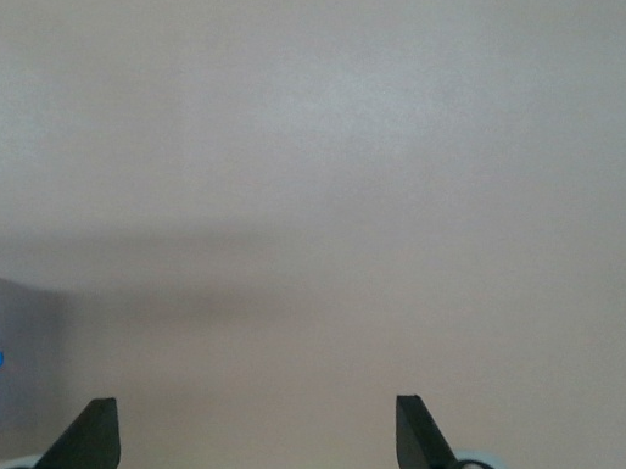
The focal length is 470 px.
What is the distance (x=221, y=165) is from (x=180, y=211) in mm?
84

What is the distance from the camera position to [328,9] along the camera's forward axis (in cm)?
60.0

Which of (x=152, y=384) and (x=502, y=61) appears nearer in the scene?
(x=502, y=61)

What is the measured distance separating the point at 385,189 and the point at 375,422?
343mm

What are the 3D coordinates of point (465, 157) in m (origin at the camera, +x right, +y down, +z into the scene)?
(0.204, -0.103, 0.641)

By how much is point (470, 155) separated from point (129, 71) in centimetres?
46.4

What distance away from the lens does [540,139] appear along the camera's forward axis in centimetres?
64.2

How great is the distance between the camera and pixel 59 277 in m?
0.64

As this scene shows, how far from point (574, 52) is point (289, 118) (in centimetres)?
38.1

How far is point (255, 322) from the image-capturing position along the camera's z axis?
66.5 cm

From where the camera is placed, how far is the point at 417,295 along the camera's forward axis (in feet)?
2.20

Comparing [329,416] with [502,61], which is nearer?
[502,61]

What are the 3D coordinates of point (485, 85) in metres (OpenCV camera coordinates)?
(0.225, -0.195, 0.626)

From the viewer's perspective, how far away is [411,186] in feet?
2.11

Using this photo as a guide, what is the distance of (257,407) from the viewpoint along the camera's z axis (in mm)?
688

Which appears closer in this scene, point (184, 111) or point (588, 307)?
point (184, 111)

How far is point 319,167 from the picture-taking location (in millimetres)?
634

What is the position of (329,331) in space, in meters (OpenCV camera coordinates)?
(0.023, 0.138, 0.673)

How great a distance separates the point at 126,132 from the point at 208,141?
0.364 feet

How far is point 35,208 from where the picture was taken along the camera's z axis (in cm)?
62.4

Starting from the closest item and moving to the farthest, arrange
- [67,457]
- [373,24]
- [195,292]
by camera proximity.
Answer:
1. [67,457]
2. [373,24]
3. [195,292]

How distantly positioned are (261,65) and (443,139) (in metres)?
0.26

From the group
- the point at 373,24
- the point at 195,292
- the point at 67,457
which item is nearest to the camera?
the point at 67,457
